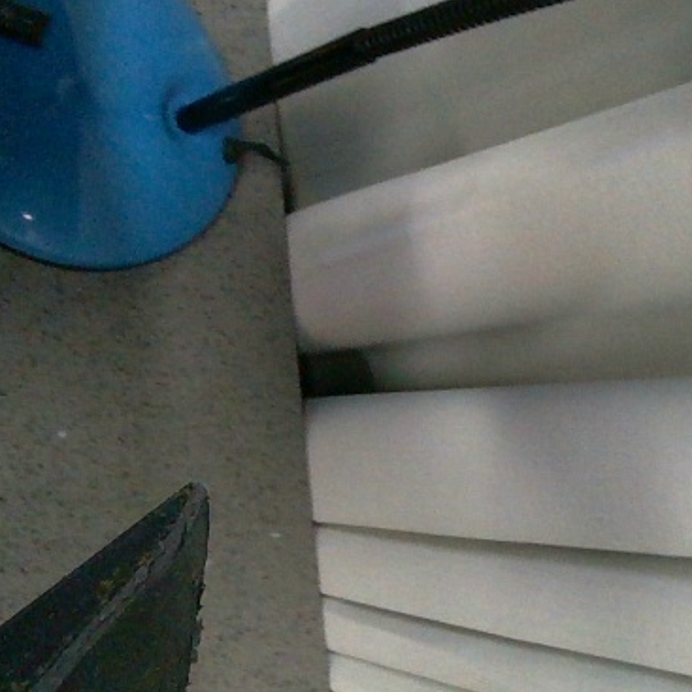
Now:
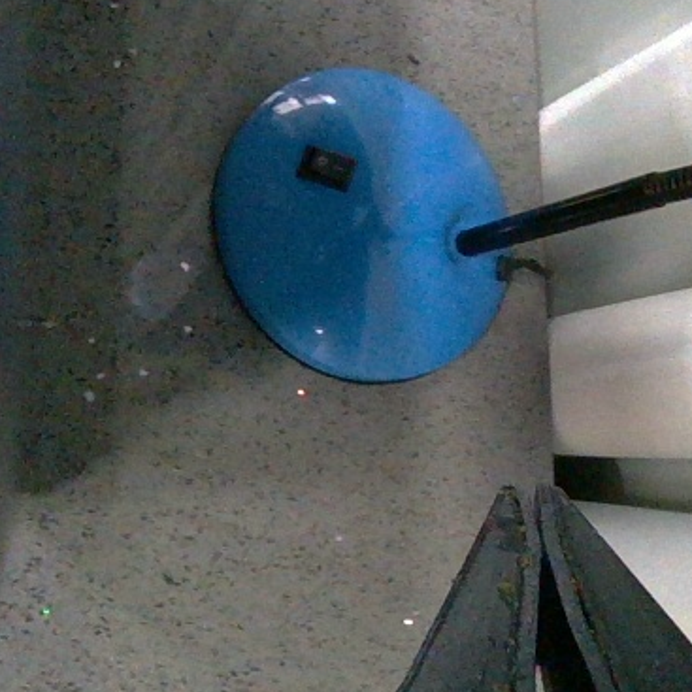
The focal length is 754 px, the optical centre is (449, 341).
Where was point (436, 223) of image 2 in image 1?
[152, 97]
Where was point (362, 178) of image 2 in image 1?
[60, 38]
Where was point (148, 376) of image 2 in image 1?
out of view
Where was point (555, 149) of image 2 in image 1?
[284, 36]
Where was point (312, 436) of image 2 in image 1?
[21, 326]
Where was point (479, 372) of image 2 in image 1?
[214, 261]
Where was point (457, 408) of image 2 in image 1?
[190, 297]
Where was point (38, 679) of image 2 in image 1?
out of view
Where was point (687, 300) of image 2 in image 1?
[413, 177]
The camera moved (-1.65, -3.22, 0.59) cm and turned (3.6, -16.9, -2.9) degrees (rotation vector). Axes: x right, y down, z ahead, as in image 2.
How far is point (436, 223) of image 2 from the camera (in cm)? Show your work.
Match in image 1: (152, 97)
Lens distortion: small
With the camera's turn undone = (152, 97) rotated by (-3.6, 16.9, 2.9) degrees = (402, 154)
Shift in y = 154 - 223 = -69 px
Pixels from centre = 154 - 341 = -187 px
Depth = (focal length * move down - pixels from centre * move ahead) / shift = (754 * (-3.22) - (-187) * 0.59) / (-69) = (-2427.88 - (-110.33)) / (-69) = -2317.55 / (-69) = 33.6 cm
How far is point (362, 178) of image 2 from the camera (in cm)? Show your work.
Match in image 1: (60, 38)
Lens distortion: small
With the camera's turn undone = (60, 38) rotated by (-3.6, 16.9, 2.9) degrees = (328, 105)
Shift in y = 105 - 178 = -73 px
Pixels from centre = 105 - 341 = -236 px
Depth = (focal length * move down - pixels from centre * move ahead) / shift = (754 * (-3.22) - (-236) * 0.59) / (-73) = (-2427.88 - (-139.24)) / (-73) = -2288.64 / (-73) = 31.4 cm
